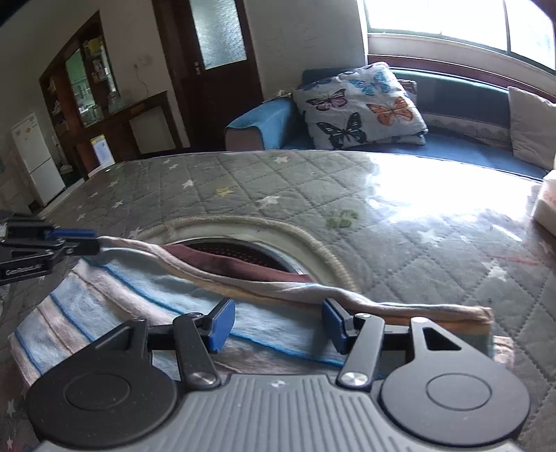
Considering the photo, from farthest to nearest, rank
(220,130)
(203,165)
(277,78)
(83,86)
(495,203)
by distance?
(83,86) > (220,130) > (277,78) > (203,165) > (495,203)

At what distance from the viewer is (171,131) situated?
217.7 cm

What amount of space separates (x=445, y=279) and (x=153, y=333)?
0.648 ft

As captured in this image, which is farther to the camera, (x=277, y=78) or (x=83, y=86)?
(x=83, y=86)

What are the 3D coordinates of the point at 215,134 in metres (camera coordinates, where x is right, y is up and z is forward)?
(-0.586, 1.001, 2.213)

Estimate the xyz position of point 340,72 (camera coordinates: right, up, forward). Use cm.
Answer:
(38.5, 105.7, 132.7)

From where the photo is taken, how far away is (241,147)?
1112 millimetres

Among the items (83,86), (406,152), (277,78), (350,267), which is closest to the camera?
(350,267)

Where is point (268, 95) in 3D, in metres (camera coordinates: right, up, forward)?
(-0.076, 1.069, 1.681)

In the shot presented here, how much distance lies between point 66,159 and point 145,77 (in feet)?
9.149

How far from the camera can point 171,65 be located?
172.5 cm

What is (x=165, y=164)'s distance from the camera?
0.471 meters

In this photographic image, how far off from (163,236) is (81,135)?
7.759 ft

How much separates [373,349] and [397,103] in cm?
135.7

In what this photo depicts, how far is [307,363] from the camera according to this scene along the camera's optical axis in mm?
141

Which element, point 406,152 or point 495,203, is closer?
point 495,203

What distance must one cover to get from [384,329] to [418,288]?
4.25 inches

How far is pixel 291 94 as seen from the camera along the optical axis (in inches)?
52.75

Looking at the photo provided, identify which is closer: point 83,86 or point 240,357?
point 240,357

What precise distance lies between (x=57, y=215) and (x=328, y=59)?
1699 millimetres

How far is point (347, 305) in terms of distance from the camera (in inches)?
5.87

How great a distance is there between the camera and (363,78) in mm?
1123

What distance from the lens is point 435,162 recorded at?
310 millimetres
